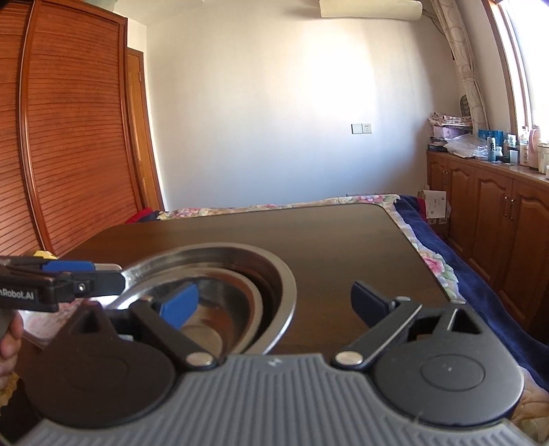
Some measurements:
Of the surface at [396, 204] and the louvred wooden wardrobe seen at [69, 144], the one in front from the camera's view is the louvred wooden wardrobe seen at [69, 144].
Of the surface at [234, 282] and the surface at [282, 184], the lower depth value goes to the surface at [234, 282].
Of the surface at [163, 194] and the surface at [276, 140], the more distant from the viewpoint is the surface at [163, 194].
